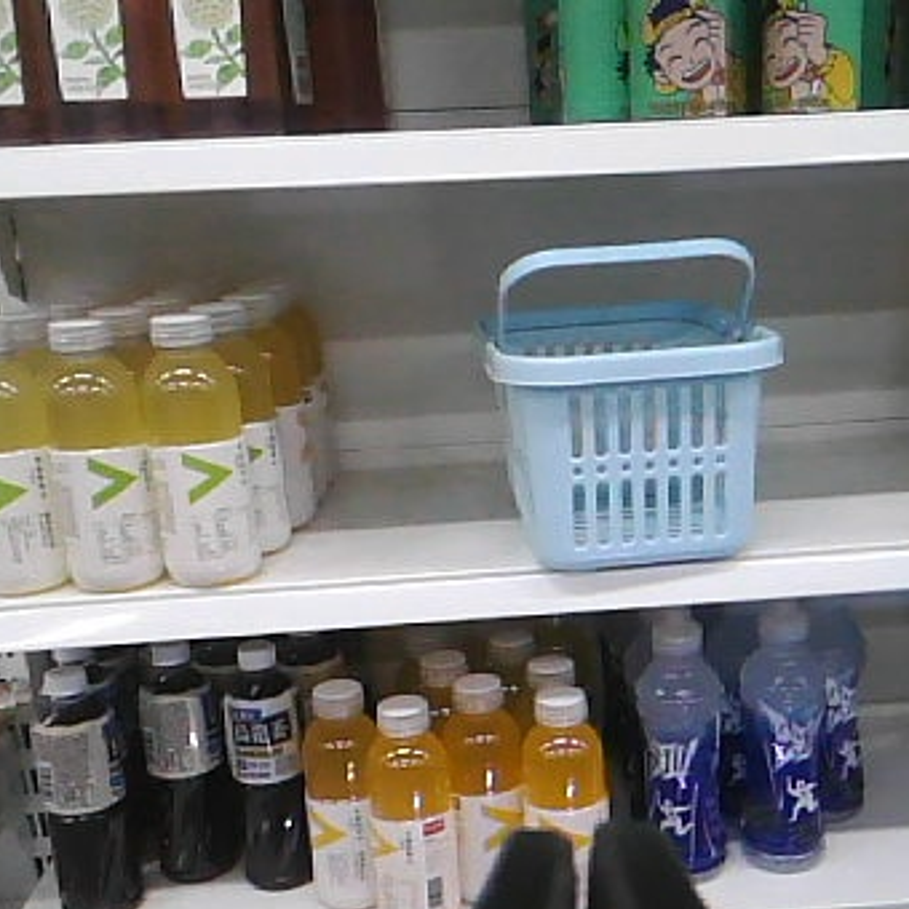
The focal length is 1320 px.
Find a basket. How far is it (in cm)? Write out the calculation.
Location: (632, 402)
Endpoints: (508, 414), (758, 394)
Size in the image = sqrt((758 - 508)**2 + (414 - 394)**2) = 251 px
True size ~ 16.8 cm
Distance = focal length * true size / size in the image = 1320 * 16.8 / 251 = 88.4 cm
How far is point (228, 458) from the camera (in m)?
0.900
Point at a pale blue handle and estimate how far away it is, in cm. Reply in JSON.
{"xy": [704, 247], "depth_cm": 86.7}
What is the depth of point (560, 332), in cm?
109.5
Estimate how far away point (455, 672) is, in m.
1.069
